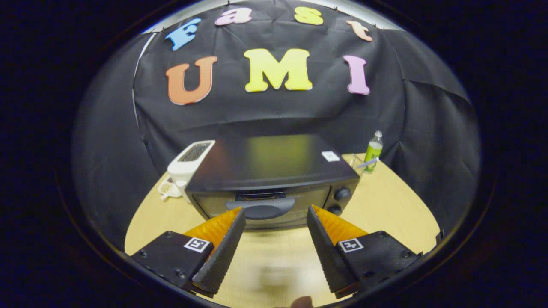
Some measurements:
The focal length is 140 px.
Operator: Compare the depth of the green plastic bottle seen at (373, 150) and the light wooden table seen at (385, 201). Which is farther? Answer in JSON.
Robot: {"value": "green plastic bottle"}
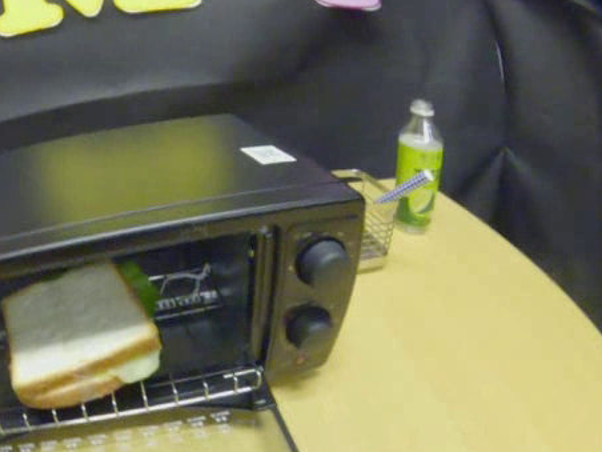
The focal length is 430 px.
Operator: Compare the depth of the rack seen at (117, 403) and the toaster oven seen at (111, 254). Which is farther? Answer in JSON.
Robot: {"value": "rack"}
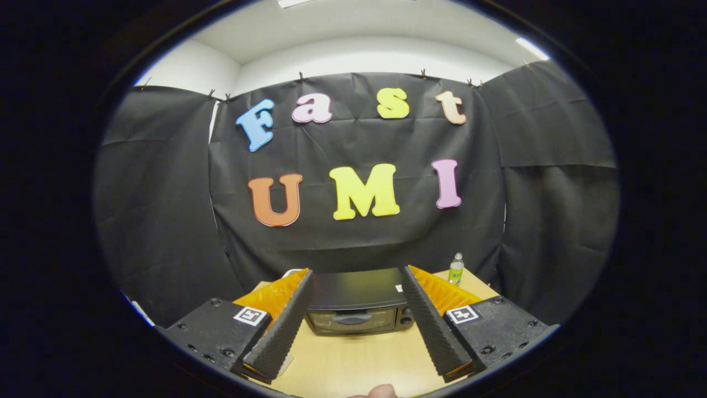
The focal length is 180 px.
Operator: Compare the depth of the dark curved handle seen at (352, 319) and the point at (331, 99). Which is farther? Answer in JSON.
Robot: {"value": "point at (331, 99)"}
